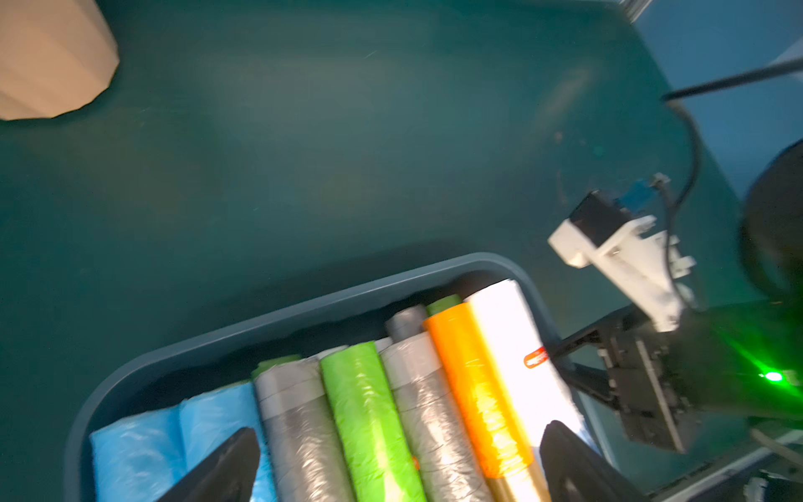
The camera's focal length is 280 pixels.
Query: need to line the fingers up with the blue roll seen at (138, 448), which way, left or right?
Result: left
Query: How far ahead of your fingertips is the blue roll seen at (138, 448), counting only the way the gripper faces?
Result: approximately 1.5in
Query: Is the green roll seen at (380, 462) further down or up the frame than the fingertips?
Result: down
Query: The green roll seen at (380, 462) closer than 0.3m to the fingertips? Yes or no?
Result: yes
